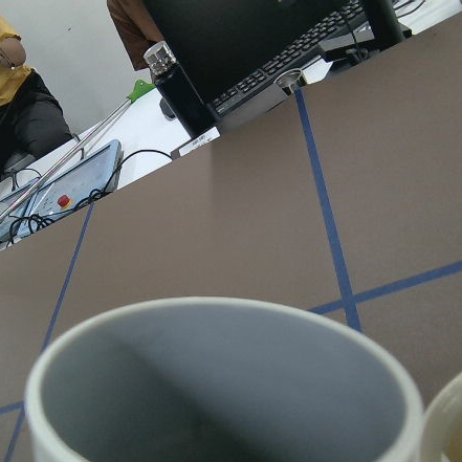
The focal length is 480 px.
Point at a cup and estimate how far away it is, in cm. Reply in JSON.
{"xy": [191, 398], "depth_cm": 15.3}
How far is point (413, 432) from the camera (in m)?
0.107
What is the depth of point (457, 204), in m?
0.425
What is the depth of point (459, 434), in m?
0.195
